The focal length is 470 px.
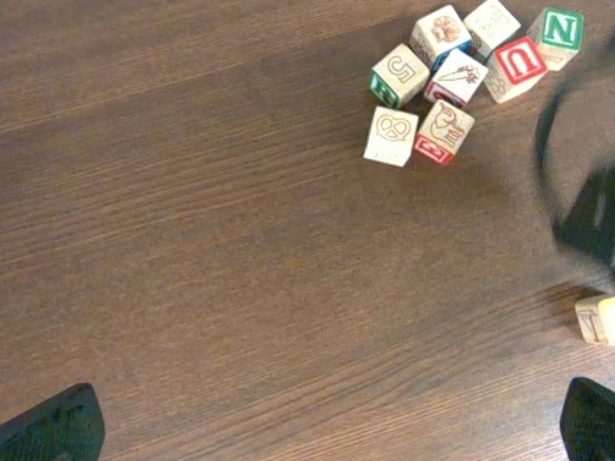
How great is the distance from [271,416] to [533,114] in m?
0.299

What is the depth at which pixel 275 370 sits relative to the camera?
0.329 metres

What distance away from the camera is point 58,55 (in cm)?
37.2

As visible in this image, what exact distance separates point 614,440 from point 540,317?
11.19 inches

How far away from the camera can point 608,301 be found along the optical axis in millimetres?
299

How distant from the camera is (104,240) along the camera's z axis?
34.8 centimetres

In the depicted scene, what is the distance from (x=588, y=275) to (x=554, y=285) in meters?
0.027

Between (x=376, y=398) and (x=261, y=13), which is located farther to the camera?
(x=261, y=13)

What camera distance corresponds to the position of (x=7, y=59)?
0.373 meters

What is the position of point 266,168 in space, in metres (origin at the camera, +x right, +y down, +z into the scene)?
(-0.029, -0.046, 0.354)

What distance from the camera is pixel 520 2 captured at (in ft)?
1.218

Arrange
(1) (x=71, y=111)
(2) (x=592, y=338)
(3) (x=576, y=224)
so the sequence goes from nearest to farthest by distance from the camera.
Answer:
(3) (x=576, y=224) → (2) (x=592, y=338) → (1) (x=71, y=111)

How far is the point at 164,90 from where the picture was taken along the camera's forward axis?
36.6 cm

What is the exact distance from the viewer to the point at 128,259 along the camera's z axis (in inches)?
13.59

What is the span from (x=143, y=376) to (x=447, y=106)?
28.4 centimetres

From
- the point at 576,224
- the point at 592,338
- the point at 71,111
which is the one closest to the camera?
the point at 576,224

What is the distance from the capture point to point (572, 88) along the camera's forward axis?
1.176 feet

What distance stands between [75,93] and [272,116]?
0.150 metres

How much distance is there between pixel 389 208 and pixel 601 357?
18.8cm

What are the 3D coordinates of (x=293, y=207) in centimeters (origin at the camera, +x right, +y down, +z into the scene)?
(-1.0, -1.7, 34.8)

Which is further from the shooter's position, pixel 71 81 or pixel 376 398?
pixel 71 81

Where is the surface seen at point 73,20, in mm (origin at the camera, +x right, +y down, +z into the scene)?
(-181, -162, 377)
